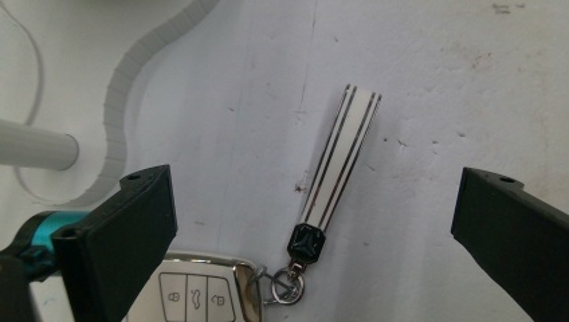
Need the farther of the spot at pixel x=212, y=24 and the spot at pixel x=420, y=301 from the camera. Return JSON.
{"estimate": "spot at pixel x=212, y=24"}
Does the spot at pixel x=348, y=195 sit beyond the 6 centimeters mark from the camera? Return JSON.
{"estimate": true}
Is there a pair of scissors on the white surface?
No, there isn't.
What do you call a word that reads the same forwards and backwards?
A palindrome
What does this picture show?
A car key with a striped strap lies on a scuffed white surface between two dark gripper jaws, with a white tube and a ridged hose-like strip to the left.
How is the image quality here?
The photo is a little soft and grainy, with dull, even lighting.
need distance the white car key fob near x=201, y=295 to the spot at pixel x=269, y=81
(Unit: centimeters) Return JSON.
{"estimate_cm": 12}
